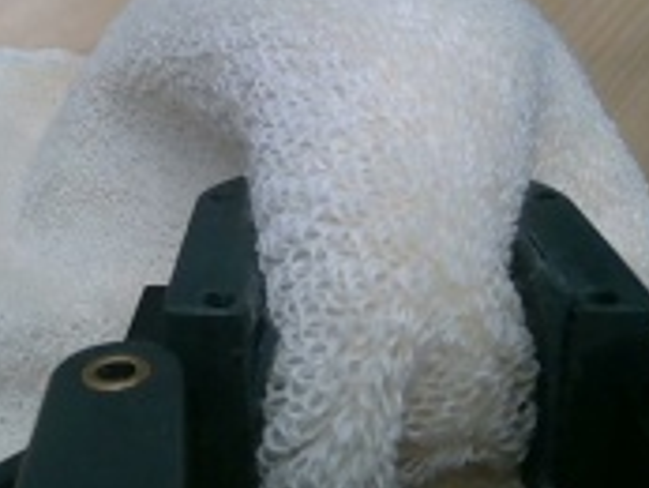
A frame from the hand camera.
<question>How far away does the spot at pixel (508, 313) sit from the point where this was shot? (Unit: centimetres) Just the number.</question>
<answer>8.8</answer>
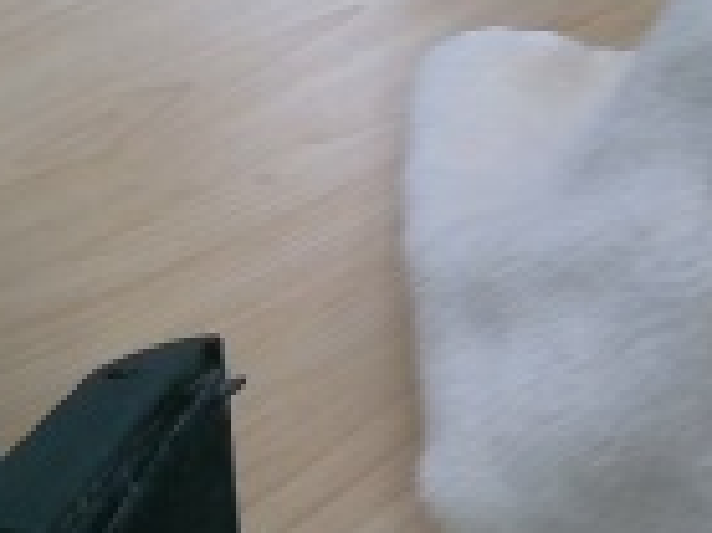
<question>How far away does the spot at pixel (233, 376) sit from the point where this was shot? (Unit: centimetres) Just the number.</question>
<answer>30.0</answer>
